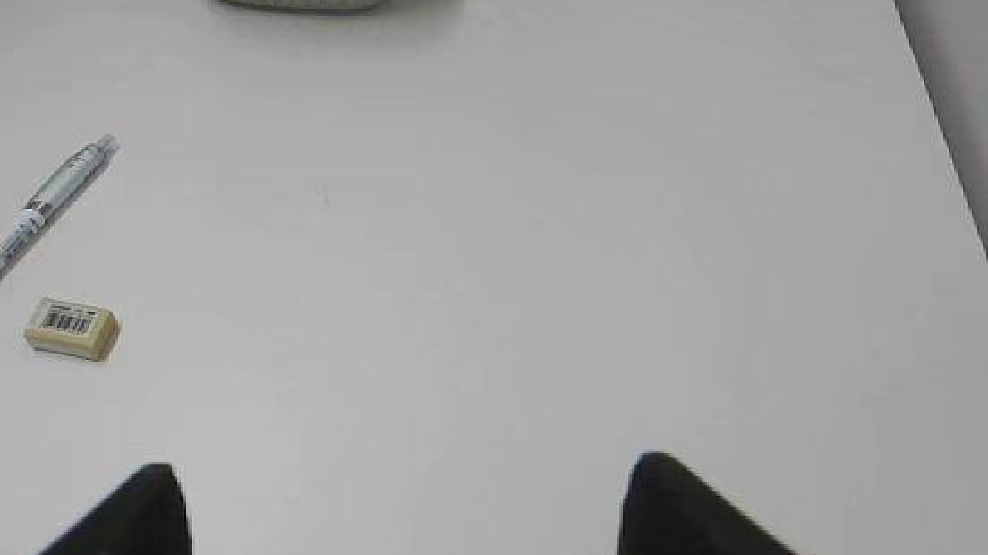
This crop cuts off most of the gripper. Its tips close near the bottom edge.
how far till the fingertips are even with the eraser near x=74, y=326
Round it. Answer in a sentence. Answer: Along the gripper's pointing direction, the eraser near x=74, y=326 lies ahead of the fingertips by 26 cm.
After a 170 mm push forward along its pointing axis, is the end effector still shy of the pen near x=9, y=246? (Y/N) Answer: Y
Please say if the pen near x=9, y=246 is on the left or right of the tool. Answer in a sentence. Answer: Relative to my fingers, the pen near x=9, y=246 is on my left.
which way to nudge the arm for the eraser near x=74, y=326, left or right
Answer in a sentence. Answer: From the hand's current position, the eraser near x=74, y=326 is to the left.
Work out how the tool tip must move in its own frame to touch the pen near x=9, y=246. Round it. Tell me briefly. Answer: You'd move 18 cm left, 6 cm down and 30 cm forward.
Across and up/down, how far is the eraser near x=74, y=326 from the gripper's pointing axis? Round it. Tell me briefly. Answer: It's 14 cm left and 8 cm down.
